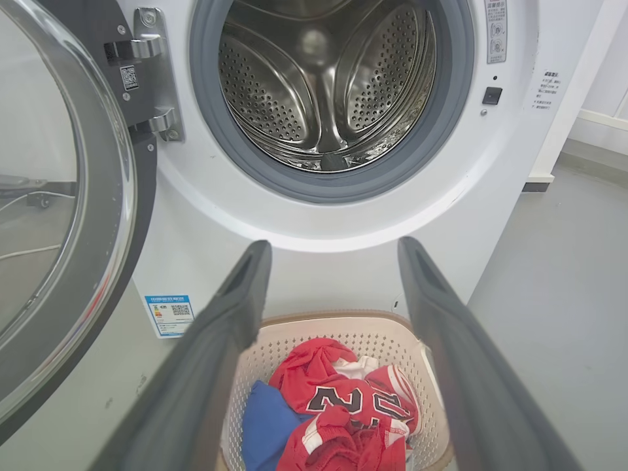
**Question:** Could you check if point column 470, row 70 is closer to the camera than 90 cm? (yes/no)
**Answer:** yes

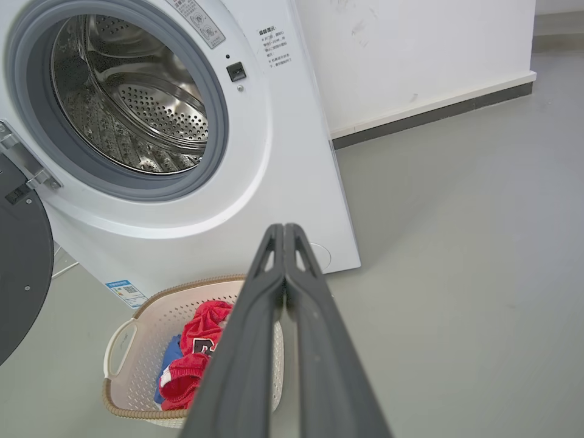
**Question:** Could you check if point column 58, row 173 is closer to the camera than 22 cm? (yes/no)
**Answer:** no

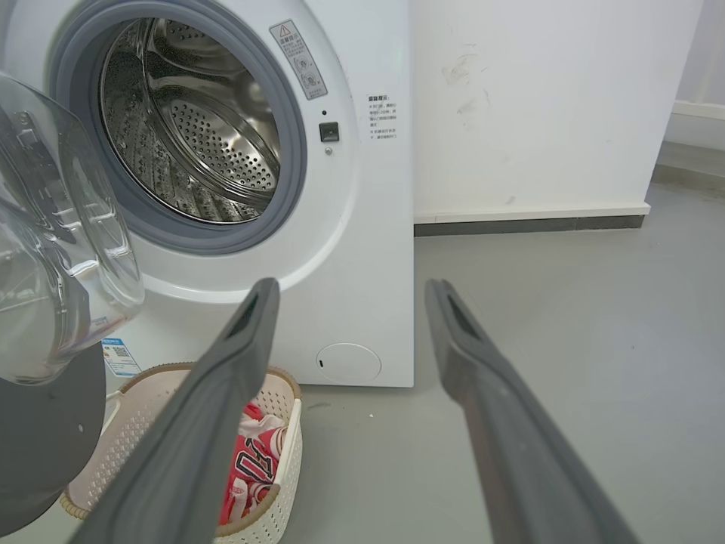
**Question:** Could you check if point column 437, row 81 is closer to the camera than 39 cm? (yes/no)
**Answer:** no

